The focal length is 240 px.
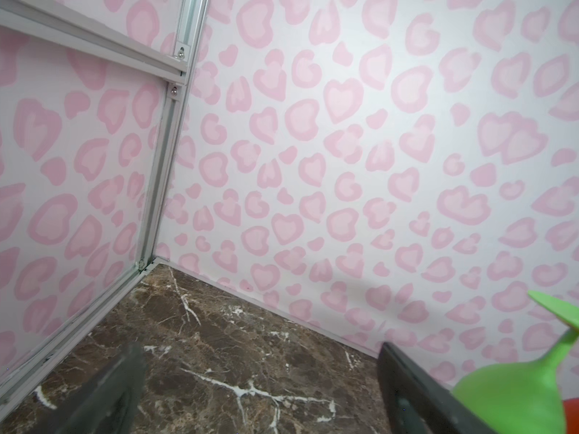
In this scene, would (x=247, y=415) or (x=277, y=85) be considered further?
(x=277, y=85)

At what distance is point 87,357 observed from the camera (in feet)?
1.05

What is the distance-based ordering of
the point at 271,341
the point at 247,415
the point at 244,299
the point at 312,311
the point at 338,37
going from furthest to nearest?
the point at 312,311 > the point at 244,299 > the point at 271,341 > the point at 338,37 > the point at 247,415

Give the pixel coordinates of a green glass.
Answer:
(522, 391)

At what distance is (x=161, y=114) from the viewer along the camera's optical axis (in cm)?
45.0

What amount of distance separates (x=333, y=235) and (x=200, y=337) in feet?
1.10

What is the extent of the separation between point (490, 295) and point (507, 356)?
0.17m

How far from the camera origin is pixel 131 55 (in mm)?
294

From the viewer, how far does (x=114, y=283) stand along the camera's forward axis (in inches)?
19.23

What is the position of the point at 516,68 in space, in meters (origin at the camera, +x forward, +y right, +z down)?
(0.462, 0.375, -0.232)

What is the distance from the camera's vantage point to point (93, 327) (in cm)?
36.0

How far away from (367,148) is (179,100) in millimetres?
374

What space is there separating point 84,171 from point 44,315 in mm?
224

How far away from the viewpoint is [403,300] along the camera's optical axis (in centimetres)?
60.1

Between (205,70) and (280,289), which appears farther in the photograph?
(280,289)

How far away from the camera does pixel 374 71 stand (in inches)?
18.11

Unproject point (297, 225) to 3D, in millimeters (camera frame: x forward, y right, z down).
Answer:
(550, 14, 17)

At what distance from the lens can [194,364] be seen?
389mm
